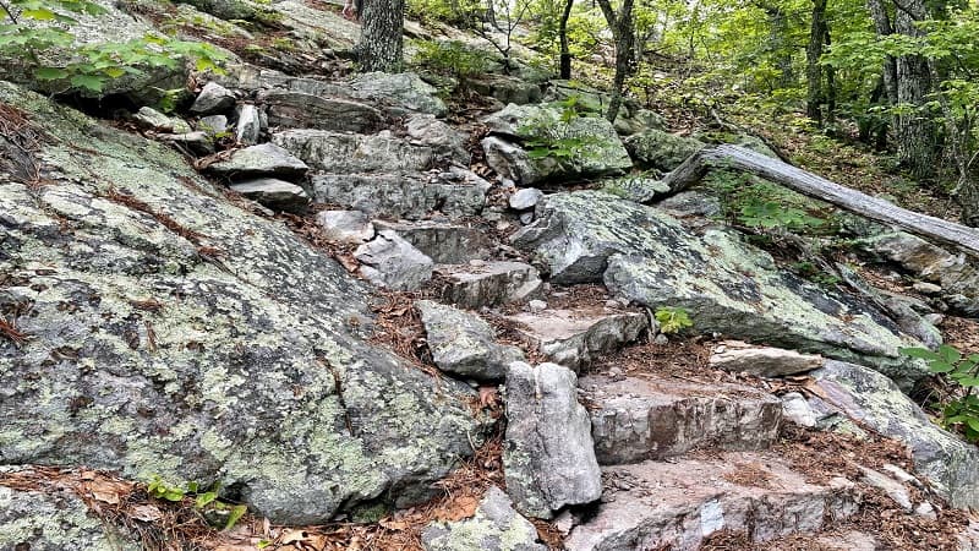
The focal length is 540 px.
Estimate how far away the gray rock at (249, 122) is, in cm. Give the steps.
Endpoints: (252, 104), (245, 145)
Actual span ≈ 37.8 cm
Span in the image = √((252 − 245)² + (145 − 104)²) = 42 px
Depth = focal length × actual span / span in the image = 540 × 37.8 / 42 = 486.0 cm
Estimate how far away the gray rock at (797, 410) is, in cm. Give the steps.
Endpoints: (787, 393), (811, 427)
Actual span ≈ 30.9 cm
Span in the image = √((811 − 787)² + (427 − 393)²) = 42 px
Depth = focal length × actual span / span in the image = 540 × 30.9 / 42 = 397.3 cm
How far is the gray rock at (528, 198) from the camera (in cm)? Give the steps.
Endpoints: (508, 198), (542, 196)
Actual span ≈ 34.8 cm
Span in the image = √((542 − 508)² + (198 − 196)²) = 34 px
Depth = focal length × actual span / span in the image = 540 × 34.8 / 34 = 552.7 cm
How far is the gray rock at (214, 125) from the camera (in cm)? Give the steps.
Endpoints: (196, 125), (228, 125)
Actual span ≈ 29.2 cm
Span in the image = 228 − 196 = 32 px
Depth = focal length × actual span / span in the image = 540 × 29.2 / 32 = 492.8 cm
